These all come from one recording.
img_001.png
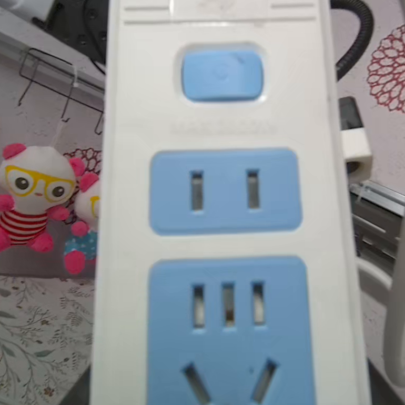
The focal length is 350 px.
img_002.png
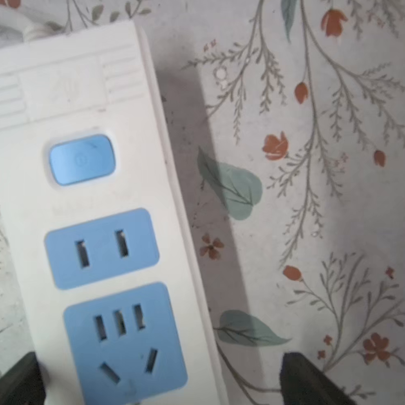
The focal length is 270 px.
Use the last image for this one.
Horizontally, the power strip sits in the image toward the left.
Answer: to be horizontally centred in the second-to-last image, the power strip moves left.
